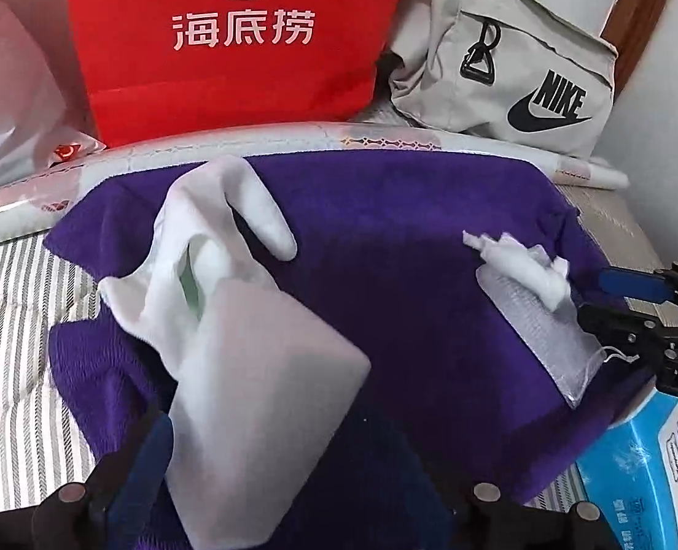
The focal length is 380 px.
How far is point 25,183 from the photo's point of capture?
164 mm

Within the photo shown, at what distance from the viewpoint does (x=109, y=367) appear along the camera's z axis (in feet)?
0.385

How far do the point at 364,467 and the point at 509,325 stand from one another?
0.128 metres

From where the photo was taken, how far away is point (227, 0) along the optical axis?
187 mm

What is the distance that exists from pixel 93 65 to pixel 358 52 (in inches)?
7.51

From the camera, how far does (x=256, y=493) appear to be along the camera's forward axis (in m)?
0.091

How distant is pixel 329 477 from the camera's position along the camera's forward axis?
0.470 feet

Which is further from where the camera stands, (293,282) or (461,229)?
(461,229)

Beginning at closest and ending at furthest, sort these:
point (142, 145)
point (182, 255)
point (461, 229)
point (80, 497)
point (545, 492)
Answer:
point (80, 497)
point (182, 255)
point (545, 492)
point (142, 145)
point (461, 229)

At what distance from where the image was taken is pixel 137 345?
12.7 cm

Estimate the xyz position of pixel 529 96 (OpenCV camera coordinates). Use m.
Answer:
(0.187, -0.173, 0.300)

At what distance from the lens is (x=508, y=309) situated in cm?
21.7

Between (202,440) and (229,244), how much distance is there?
0.226 ft

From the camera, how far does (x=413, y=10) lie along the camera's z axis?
0.269m

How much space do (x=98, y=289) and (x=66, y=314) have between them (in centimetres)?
7.1

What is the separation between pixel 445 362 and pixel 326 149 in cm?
14.4

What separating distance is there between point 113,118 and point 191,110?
59 millimetres

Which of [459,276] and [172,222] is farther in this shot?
[459,276]

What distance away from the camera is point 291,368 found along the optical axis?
89 millimetres

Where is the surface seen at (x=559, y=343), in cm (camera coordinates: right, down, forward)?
(14.9, 4.0, 22.0)

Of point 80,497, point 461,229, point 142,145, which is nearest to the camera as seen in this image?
point 80,497

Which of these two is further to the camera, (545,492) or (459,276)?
(459,276)

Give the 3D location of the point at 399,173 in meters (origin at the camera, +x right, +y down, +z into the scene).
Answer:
(0.042, -0.068, 0.247)
